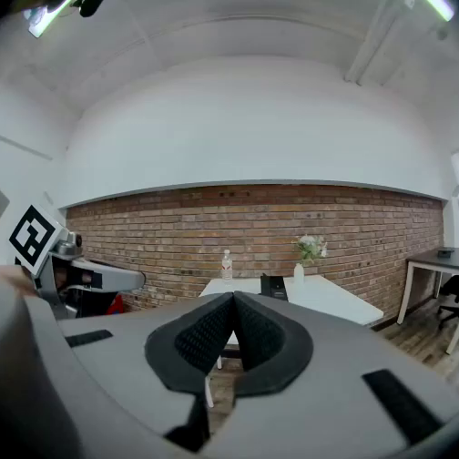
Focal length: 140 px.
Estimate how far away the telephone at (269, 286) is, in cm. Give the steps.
True span ~ 12.0 cm
Endpoints: (260, 286), (285, 288)
Apparent span = sqrt((285 - 260)**2 + (288 - 286)**2) = 25 px
Distance = focal length * true span / apparent span = 140 * 12.0 / 25 = 67.2 cm
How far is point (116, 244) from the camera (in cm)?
109.5
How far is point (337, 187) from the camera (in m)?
0.939
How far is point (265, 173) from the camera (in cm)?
85.8
